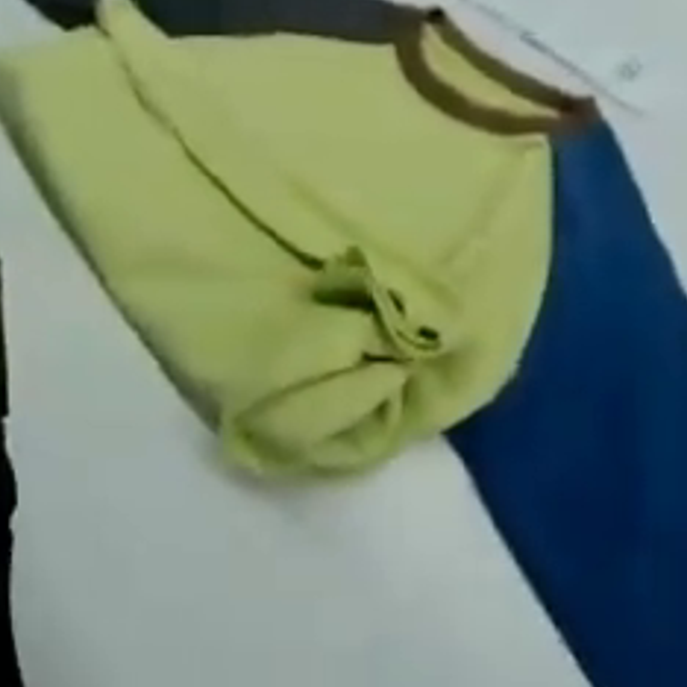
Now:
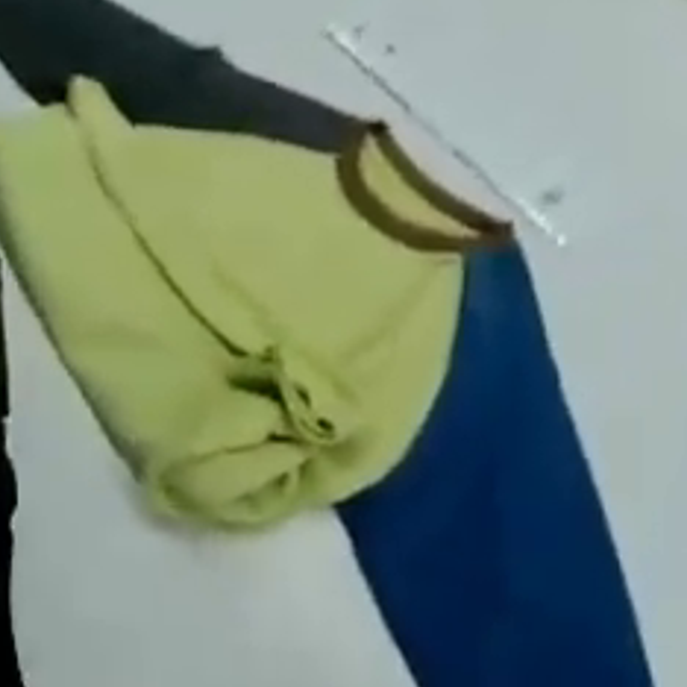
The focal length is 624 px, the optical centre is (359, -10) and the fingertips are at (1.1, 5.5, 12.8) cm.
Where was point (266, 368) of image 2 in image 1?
[352, 273]
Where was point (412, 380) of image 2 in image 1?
[514, 278]
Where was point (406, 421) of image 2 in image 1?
[513, 327]
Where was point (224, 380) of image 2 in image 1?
[303, 296]
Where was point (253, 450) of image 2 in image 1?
[347, 375]
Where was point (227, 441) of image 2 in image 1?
[315, 368]
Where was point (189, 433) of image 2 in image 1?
[268, 364]
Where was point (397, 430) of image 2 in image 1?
[505, 339]
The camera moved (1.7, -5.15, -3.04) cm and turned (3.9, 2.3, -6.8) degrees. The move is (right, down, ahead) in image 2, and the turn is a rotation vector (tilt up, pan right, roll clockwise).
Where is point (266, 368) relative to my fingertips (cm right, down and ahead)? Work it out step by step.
Same point in image 1: (352, 273)
Lens distortion: too large to triangulate
Depth by eye ≈ 25.3 cm
Right of the camera ≈ -4.4 cm
Down from the camera ≈ 17.8 cm
Offset = (right, down, depth) - fingertips = (-4.4, 17.8, 25.3) - (1.1, 5.5, 12.8) = (-5.5, 12.3, 12.5) cm
Would the fingertips close on that exact spot? no
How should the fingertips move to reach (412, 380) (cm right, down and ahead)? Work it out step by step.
Same point in image 1: (514, 278)
Lens distortion: too large to triangulate
Depth by eye ≈ 28.4 cm
Right of the camera ≈ 2.8 cm
Down from the camera ≈ 20.7 cm
Offset = (right, down, depth) - fingertips = (2.8, 20.7, 28.4) - (1.1, 5.5, 12.8) = (1.7, 15.2, 15.6) cm
Would the fingertips close on that exact spot? no
